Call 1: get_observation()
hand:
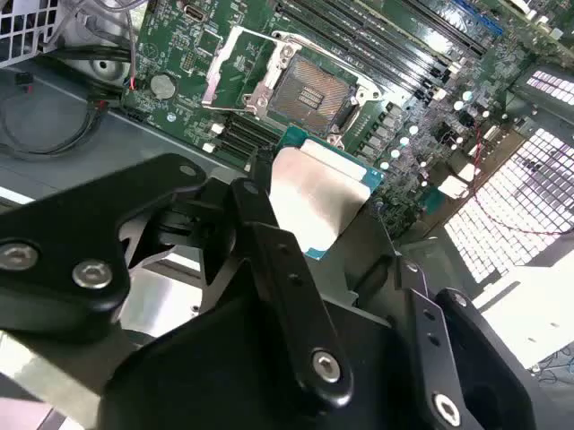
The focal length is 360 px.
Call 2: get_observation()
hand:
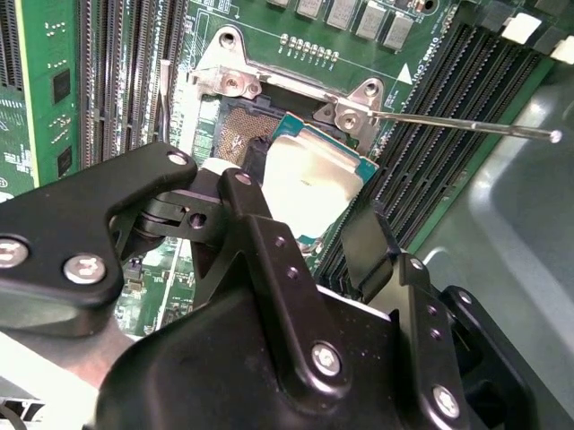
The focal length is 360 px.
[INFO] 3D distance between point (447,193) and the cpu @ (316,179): 7 centimeters
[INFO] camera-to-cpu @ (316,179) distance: 14 centimeters
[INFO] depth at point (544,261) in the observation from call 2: 13 centimeters
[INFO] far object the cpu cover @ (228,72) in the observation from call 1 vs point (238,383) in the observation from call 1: the cpu cover @ (228,72) in the observation from call 1
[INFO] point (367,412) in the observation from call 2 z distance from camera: 7 centimeters
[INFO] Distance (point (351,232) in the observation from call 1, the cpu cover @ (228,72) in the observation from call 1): 20 centimeters
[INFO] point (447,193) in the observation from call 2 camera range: 16 centimeters
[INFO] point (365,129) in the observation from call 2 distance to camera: 14 centimeters
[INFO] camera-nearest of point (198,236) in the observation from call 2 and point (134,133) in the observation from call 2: point (198,236) in the observation from call 2
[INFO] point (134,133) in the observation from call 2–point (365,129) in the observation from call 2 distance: 9 centimeters
